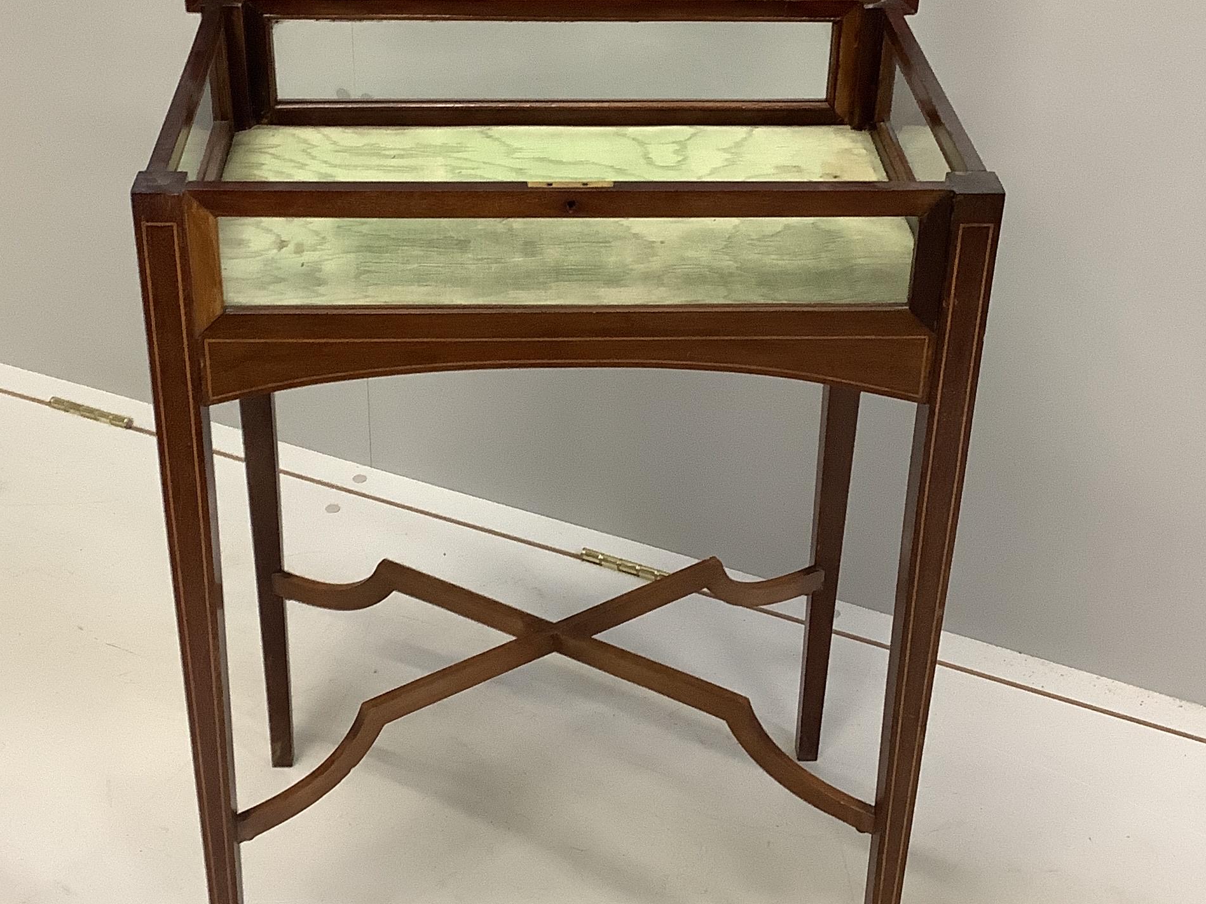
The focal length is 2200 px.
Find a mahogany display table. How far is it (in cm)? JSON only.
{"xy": [557, 27], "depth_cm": 183.1}
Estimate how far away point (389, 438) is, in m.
2.618
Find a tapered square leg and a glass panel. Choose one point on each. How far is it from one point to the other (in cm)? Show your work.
Tapered square leg: pixel (196, 581), depth ≈ 166.6 cm
Glass panel: pixel (563, 260), depth ≈ 158.7 cm
Gap across the image ≈ 36.9 cm
Depth gap = 166.6 - 158.7 = 7.9 cm
Straight-line distance = sqrt(gap across the image^2 + depth gap^2) = sqrt(36.9^2 + 7.9^2) = 37.7 cm
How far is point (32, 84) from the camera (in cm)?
262.2
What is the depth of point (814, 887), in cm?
204.5
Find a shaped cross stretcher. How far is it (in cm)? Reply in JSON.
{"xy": [536, 645], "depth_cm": 193.9}
